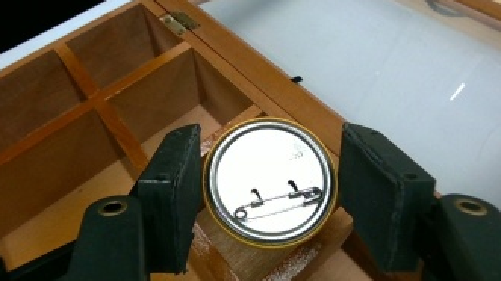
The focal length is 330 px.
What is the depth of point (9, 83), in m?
0.200
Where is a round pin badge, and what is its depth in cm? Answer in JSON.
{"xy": [271, 174], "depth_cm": 9.1}
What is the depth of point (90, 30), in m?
0.211
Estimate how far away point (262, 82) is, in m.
0.171
